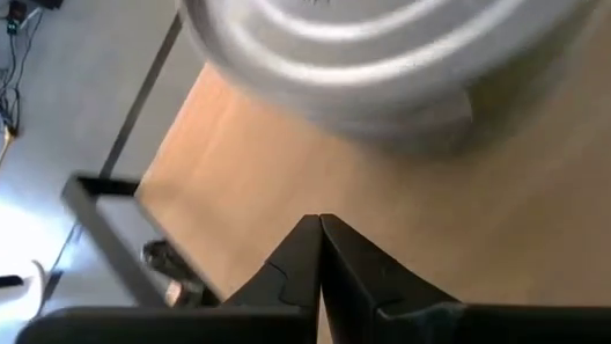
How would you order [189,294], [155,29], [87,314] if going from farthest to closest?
[155,29] → [189,294] → [87,314]

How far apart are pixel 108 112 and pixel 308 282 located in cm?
203.3

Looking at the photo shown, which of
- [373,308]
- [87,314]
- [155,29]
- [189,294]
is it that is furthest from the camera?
[155,29]

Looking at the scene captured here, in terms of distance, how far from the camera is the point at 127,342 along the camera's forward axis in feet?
0.108

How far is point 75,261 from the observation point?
1851mm

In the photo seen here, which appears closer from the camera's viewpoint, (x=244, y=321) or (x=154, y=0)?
(x=244, y=321)

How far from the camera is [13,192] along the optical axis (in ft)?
7.141

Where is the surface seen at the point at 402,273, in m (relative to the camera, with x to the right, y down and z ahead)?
(0.018, 0.019, 0.070)

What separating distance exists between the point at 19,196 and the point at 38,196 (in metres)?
0.218

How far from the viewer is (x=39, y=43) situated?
218.6cm

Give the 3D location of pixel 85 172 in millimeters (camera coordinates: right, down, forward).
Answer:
(-1130, 0, 1861)

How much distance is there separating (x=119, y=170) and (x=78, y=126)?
44.8 cm

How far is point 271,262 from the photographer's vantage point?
7.3 centimetres

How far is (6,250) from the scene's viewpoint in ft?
7.047

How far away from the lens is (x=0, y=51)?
237.5cm

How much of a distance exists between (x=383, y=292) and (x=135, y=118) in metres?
1.846

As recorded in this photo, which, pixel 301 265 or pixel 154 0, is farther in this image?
pixel 154 0

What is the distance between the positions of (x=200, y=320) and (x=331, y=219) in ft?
0.227

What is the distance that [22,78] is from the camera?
2245 millimetres

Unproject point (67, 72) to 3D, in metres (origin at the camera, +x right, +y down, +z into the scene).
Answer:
(-1.332, -0.557, 2.017)

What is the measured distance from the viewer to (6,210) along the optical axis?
2.194 meters

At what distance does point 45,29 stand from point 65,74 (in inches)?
16.54

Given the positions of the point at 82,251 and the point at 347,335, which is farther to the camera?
the point at 82,251
